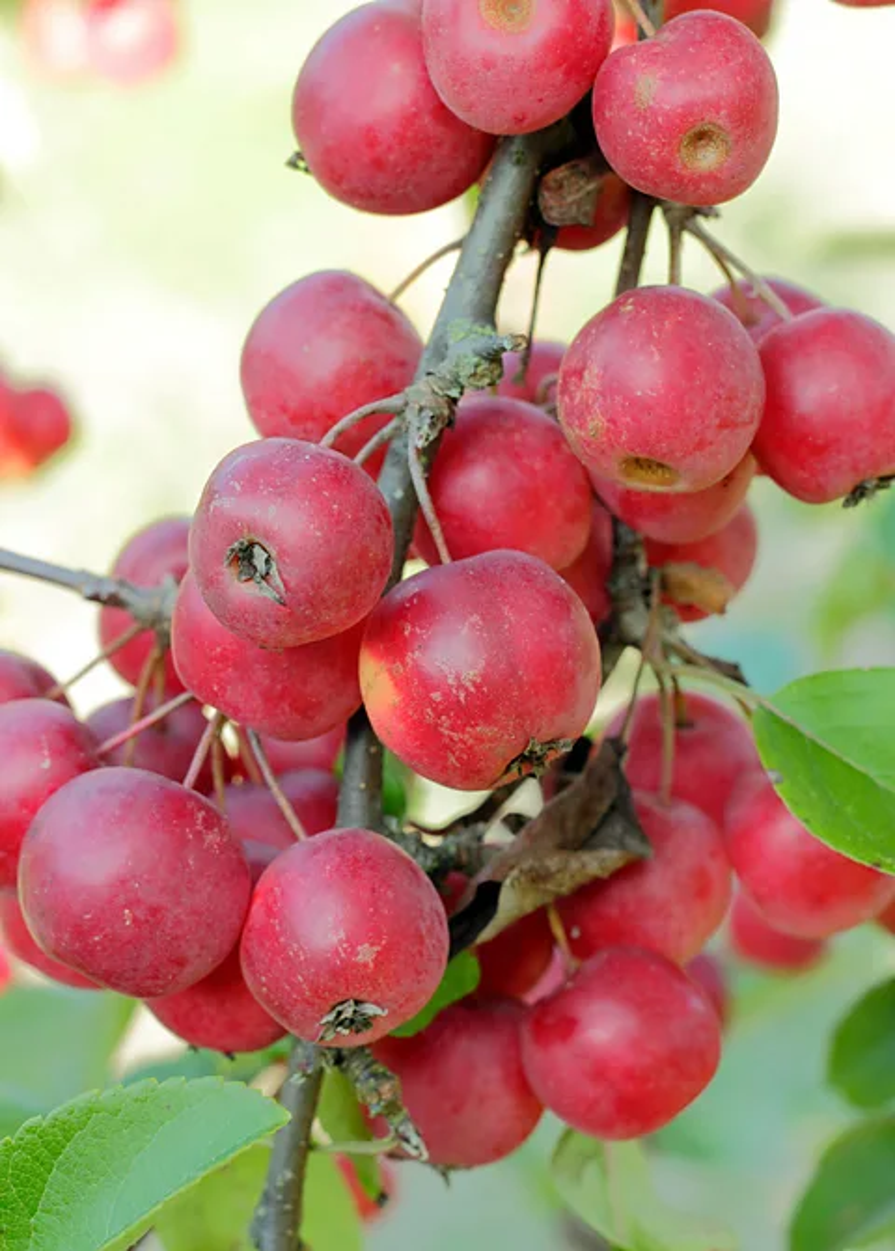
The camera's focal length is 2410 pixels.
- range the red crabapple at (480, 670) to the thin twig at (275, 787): 5 cm
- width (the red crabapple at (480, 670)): 3 cm
